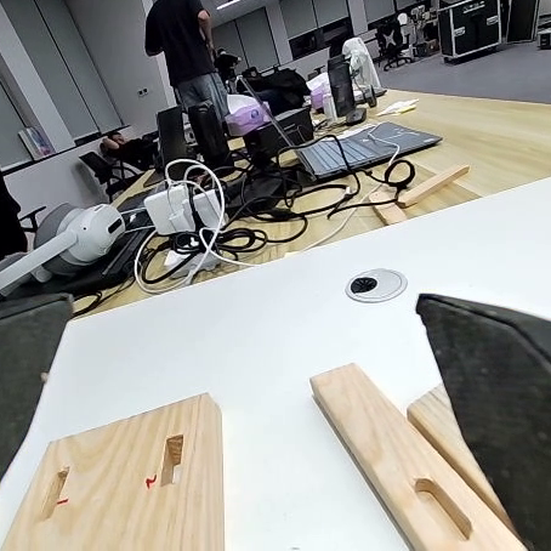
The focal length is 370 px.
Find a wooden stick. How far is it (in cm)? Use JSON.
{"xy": [436, 509], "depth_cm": 17.6}
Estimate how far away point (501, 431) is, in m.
0.07
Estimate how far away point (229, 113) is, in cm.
113.8
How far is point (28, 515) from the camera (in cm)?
23.7
